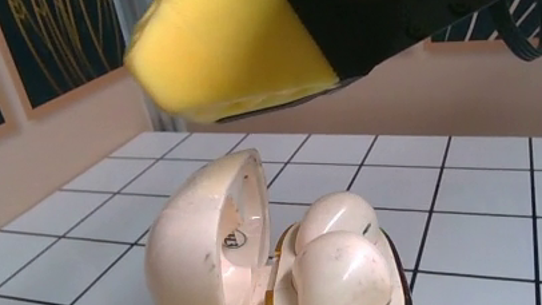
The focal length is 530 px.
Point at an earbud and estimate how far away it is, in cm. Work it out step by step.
Location: (342, 274)
Opposite edges: (296, 287), (389, 274)
Size in pixels = sqrt((389 - 296)^2 + (287 - 274)^2) = 94 px
Physical size: about 1.3 cm
Distance = focal length * physical size / size in pixels = 530 * 1.3 / 94 = 7.3 cm
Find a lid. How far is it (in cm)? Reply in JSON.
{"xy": [208, 241], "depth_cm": 6.9}
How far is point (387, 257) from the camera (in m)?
0.079
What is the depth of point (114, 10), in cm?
80.6
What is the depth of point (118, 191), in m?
0.684
